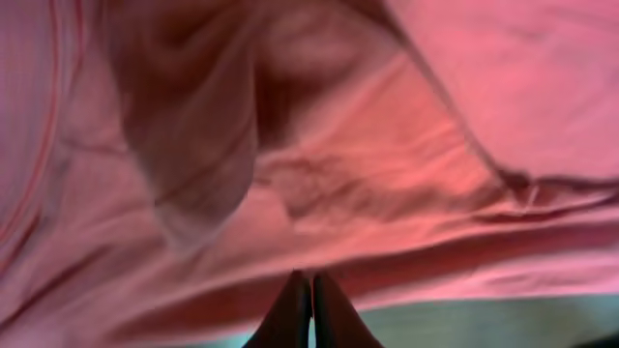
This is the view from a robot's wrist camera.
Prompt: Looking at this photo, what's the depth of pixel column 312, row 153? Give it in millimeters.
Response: Approximately 148 millimeters

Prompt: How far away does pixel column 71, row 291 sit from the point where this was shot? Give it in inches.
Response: Approximately 5.6 inches

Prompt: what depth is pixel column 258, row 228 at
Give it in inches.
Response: Approximately 6.2 inches

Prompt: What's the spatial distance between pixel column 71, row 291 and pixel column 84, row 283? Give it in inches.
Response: Approximately 0.3 inches

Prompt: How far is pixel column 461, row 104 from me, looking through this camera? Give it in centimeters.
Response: Approximately 16.1 centimeters

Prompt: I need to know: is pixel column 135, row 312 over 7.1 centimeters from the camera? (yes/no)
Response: Yes

